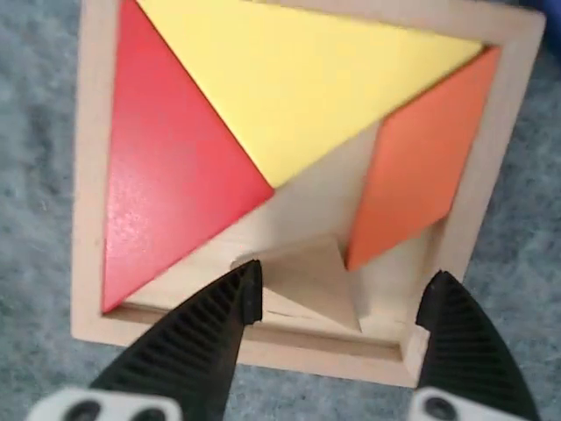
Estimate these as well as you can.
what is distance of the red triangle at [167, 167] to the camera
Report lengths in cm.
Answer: Roughly 12.0 cm from the viewpoint.
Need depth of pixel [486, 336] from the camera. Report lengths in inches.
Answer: Close to 3.6 in.
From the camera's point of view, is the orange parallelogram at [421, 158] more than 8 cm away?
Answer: yes
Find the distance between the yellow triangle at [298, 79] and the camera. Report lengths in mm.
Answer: Roughly 113 mm.
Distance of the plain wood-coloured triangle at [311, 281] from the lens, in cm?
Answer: I'd estimate 13.5 cm.
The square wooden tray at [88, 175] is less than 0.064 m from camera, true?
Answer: no
